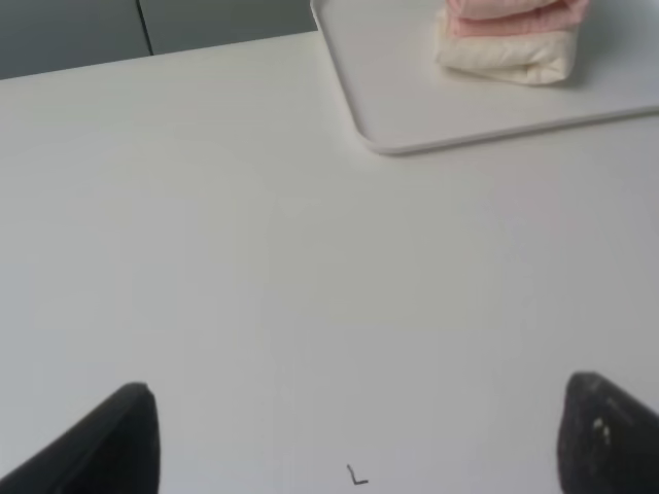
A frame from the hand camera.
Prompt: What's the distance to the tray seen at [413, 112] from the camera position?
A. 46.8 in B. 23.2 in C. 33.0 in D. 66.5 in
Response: B

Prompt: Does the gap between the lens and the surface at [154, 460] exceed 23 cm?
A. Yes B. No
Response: B

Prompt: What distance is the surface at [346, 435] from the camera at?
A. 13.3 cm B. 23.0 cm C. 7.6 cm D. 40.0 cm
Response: D

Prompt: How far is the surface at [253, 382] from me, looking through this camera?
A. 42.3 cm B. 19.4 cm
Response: A

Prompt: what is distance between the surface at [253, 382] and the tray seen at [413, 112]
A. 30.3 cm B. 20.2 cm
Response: A

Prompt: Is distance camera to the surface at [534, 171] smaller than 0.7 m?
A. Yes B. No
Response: A

